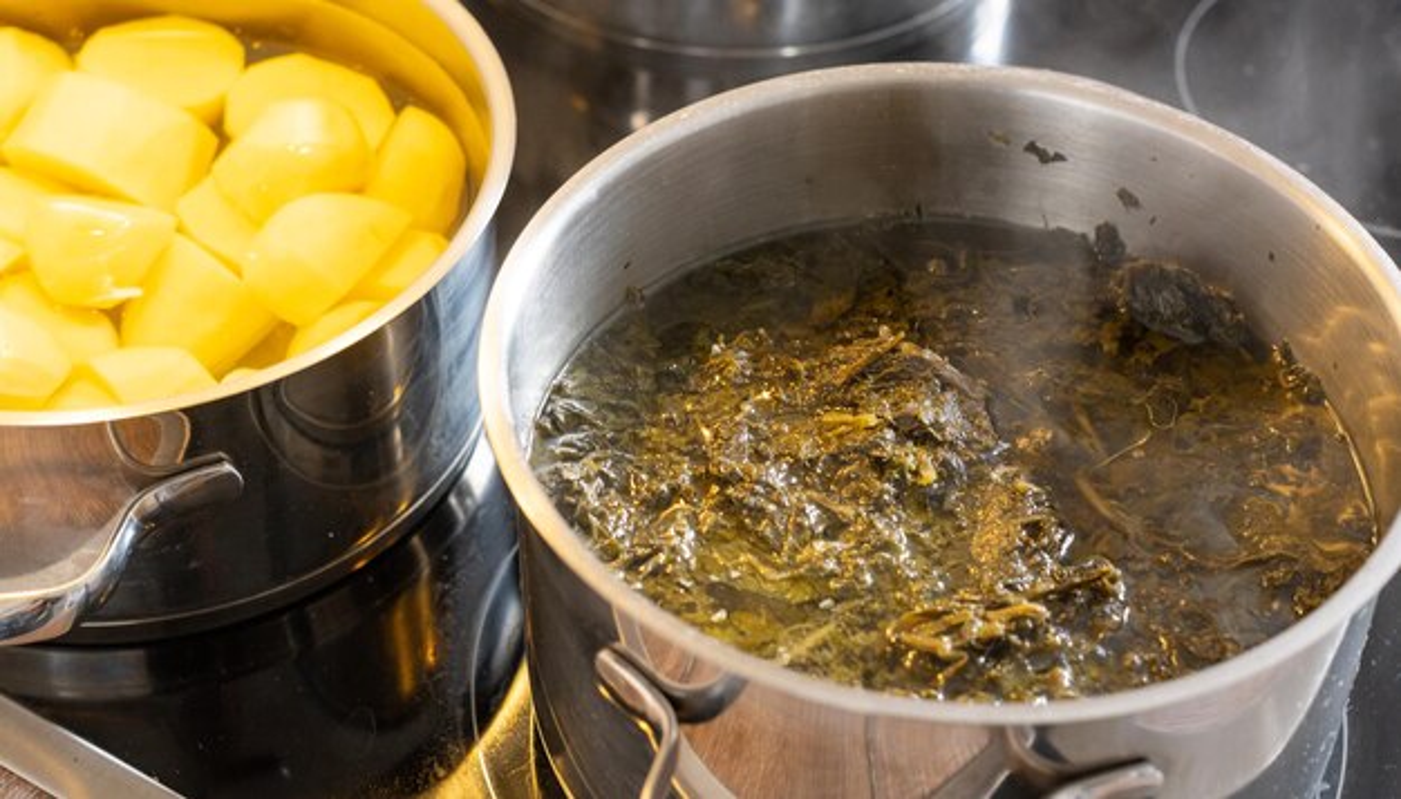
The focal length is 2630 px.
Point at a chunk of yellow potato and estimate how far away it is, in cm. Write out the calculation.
Position in the image: (168, 61)
Edges: (83, 43), (242, 72)
Size in pixels = √((242 - 83)² + (72 - 43)²) = 162 px
Physical size ≈ 5.0 cm
Depth = focal length · physical size / size in pixels = 2630 · 5.0 / 162 = 81.2 cm
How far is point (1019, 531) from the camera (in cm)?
67.7
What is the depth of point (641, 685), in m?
0.609
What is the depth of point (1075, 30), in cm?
91.2
